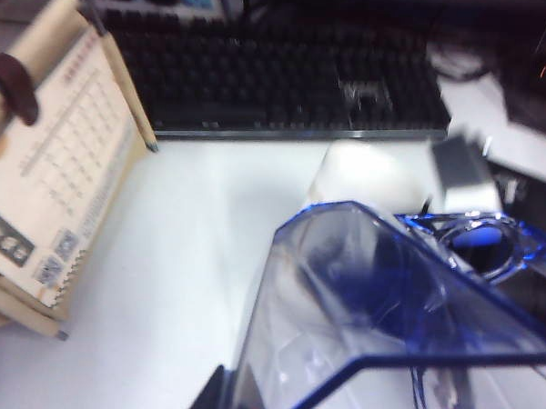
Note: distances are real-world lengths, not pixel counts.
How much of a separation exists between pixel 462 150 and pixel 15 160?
0.810 ft

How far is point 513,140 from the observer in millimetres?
608

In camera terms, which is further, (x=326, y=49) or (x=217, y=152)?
(x=326, y=49)

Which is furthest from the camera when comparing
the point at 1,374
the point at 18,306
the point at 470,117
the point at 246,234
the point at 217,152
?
the point at 470,117

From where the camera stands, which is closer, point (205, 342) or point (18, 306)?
point (18, 306)

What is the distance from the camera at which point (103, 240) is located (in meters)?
0.35

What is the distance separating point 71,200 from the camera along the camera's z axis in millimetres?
288

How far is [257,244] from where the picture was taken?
39.3 cm

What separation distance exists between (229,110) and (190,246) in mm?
143

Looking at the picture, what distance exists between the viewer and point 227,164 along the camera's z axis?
427 mm

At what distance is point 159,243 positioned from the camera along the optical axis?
1.196ft

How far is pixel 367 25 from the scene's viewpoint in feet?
1.78

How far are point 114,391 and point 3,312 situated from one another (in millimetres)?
101

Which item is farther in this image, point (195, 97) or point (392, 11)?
point (392, 11)

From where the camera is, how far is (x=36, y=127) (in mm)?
247

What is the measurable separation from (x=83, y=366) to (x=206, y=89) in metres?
0.27

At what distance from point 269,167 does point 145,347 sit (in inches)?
8.48

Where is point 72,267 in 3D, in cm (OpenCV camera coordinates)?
(-14.5, 4.6, 30.0)

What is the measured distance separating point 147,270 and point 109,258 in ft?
0.11

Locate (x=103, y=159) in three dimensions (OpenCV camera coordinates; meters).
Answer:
(-0.129, -0.034, 0.317)

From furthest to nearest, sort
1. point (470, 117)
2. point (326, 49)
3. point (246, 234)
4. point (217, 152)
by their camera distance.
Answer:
point (470, 117), point (326, 49), point (217, 152), point (246, 234)

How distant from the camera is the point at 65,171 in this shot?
0.912ft

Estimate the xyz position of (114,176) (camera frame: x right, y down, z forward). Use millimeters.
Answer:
(-129, -22, 337)
